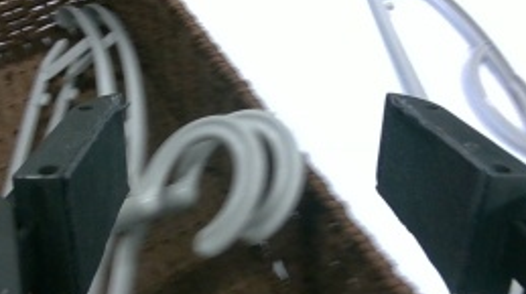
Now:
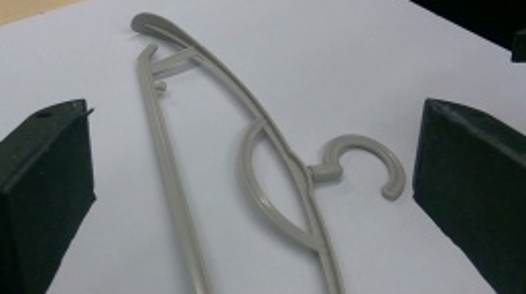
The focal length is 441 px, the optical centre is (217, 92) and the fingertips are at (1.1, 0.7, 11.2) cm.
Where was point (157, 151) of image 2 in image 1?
[394, 58]
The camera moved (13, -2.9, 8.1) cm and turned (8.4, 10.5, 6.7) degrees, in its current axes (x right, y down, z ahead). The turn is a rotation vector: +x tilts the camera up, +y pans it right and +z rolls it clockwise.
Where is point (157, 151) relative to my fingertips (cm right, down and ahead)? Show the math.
Match in image 1: (394, 58)
Lens distortion: small
With the camera's turn undone = (394, 58) rotated by (-8.4, -10.5, -6.7) degrees = (304, 108)
Shift in x = 304 - 157 = 147 px
Pixels from centre = 304 - 217 = 87 px
Depth = (focal length * move right - pixels from centre * move ahead) / shift = (441 * 13 - 87 * 8.1) / 147 = (5733 - 704.7) / 147 = 5028.3 / 147 = 34.2 cm
Right of the camera = (x - centre x) * depth / focal length = (157 - 217) * 34.2 / 441 = -4.7 cm
Down from the camera = (y - centre y) * depth / focal length = (151 - 92) * 34.2 / 441 = 4.6 cm
Offset = (right, down, depth) - fingertips = (-4.7, 4.6, 34.2) - (1.1, 0.7, 11.2) = (-5.8, 3.9, 23.0) cm
Between the fingers? no
